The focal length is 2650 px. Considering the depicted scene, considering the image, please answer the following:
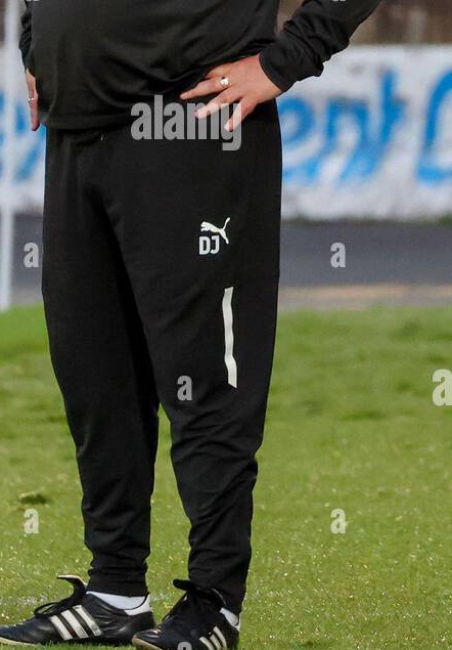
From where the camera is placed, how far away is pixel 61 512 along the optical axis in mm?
7156

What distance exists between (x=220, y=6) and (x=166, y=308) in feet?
2.02

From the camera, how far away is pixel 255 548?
6592mm

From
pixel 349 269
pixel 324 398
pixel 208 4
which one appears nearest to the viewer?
pixel 208 4

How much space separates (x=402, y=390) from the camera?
31.8 feet

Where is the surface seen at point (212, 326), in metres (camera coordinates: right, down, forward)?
(-0.03, 0.00, 5.36)

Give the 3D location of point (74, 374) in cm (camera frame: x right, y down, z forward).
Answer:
(-32, 10, 554)

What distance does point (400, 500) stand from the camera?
7.33 meters

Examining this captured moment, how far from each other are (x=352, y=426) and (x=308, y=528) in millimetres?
1914

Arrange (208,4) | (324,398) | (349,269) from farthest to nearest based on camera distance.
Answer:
(349,269)
(324,398)
(208,4)

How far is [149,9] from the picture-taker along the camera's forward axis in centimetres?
525

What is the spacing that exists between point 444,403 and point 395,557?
9.40 feet

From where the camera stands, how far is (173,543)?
673 centimetres

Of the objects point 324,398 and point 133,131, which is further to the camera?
point 324,398

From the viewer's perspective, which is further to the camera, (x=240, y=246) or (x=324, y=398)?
(x=324, y=398)

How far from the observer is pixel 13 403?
9.26m

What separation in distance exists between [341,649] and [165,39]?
1.28m

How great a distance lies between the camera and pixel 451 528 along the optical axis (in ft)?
22.6

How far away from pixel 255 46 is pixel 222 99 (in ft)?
0.58

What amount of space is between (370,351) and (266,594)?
482 cm

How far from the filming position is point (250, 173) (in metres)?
5.35

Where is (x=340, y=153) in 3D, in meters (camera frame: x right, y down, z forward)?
(0.73, -1.10, 16.88)

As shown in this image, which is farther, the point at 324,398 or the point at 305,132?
the point at 305,132
